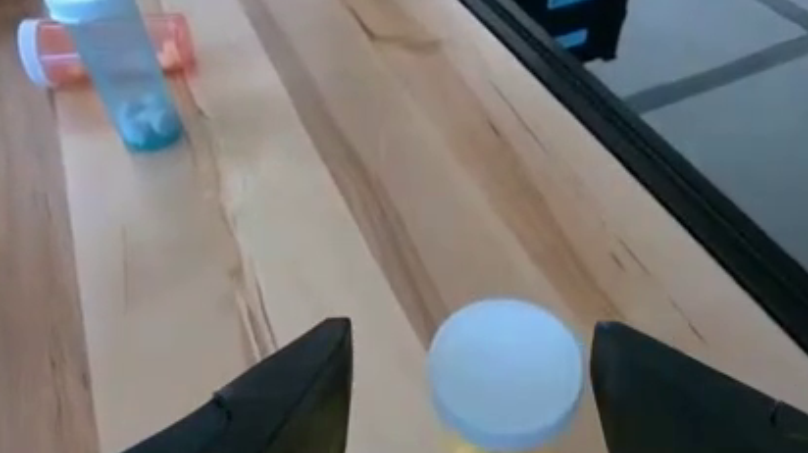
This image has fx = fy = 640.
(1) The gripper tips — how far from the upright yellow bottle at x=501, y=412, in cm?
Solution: Looks like 1.1 cm.
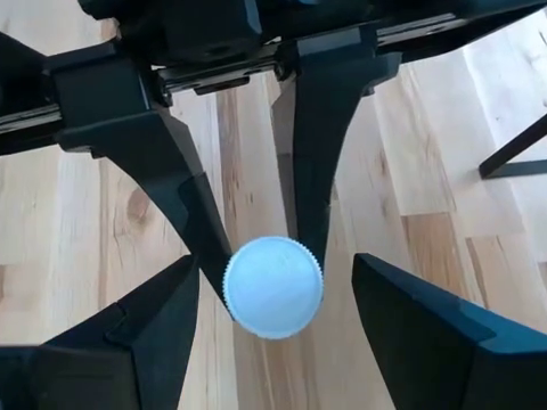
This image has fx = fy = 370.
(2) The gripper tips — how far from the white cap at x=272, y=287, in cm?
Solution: Looks like 1.4 cm.
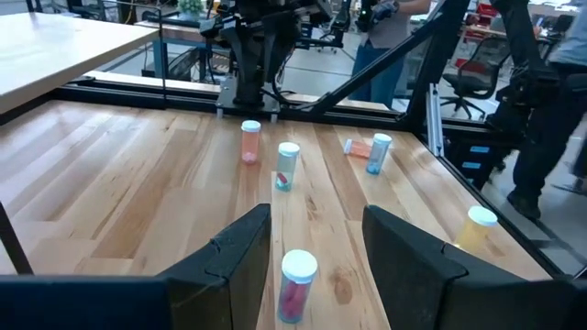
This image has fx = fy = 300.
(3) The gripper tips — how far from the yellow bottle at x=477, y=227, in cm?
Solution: Looks like 27.8 cm.
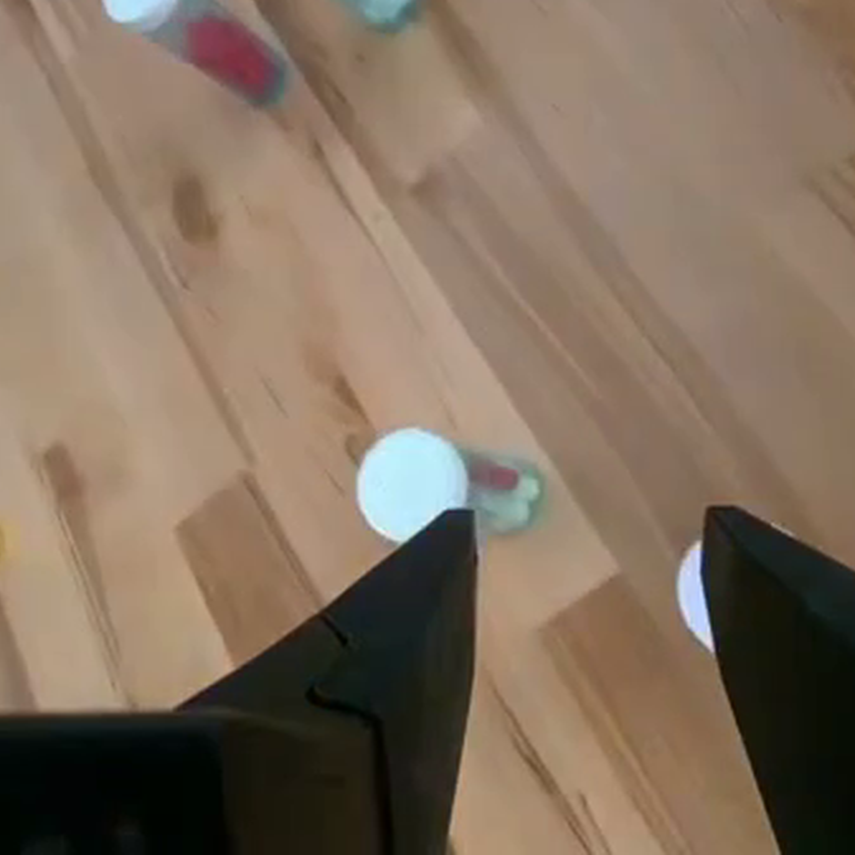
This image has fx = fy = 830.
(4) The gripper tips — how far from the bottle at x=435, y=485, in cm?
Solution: Looks like 8.8 cm.
